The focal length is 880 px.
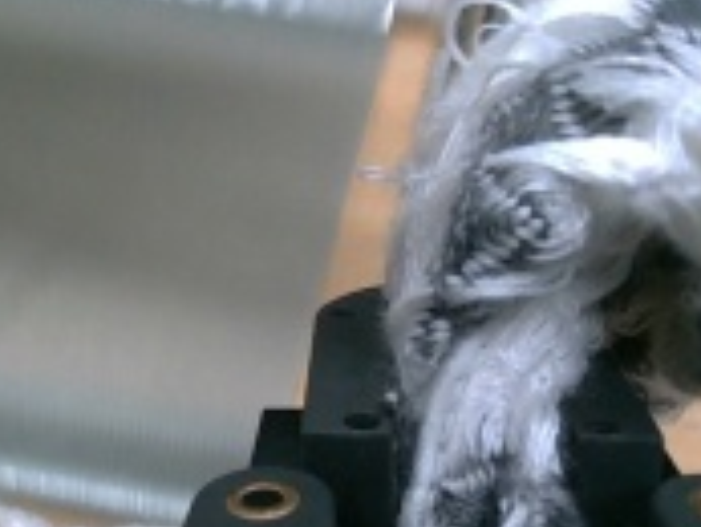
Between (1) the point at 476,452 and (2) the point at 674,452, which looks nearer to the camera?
(1) the point at 476,452

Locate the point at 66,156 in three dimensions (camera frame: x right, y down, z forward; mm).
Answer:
(-92, -34, 291)

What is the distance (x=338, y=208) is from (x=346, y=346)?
0.19m

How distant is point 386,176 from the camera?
29.2cm

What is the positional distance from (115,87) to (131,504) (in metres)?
0.18

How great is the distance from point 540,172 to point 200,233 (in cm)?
19.4

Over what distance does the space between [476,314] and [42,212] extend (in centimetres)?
20.9

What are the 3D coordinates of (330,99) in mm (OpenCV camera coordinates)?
(-7, -60, 334)

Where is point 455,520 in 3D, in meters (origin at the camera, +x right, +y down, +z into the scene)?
(0.010, 0.024, 0.079)

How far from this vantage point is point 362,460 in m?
0.08

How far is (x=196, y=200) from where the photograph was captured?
280 millimetres

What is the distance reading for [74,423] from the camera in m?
0.21

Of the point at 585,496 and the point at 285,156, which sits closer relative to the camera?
the point at 585,496

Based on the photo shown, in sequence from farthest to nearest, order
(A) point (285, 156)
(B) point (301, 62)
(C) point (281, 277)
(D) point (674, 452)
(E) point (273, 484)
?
(B) point (301, 62) → (A) point (285, 156) → (C) point (281, 277) → (D) point (674, 452) → (E) point (273, 484)

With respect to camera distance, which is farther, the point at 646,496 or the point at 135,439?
the point at 135,439

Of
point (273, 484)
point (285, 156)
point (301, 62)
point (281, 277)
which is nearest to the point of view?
point (273, 484)

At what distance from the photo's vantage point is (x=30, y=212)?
268 millimetres

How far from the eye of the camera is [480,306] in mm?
89

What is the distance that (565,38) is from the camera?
0.09 metres

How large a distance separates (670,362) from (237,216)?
7.64 inches

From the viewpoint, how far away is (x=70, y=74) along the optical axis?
32.7cm

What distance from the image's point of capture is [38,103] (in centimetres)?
31.2

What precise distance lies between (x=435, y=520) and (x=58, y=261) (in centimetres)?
19.7
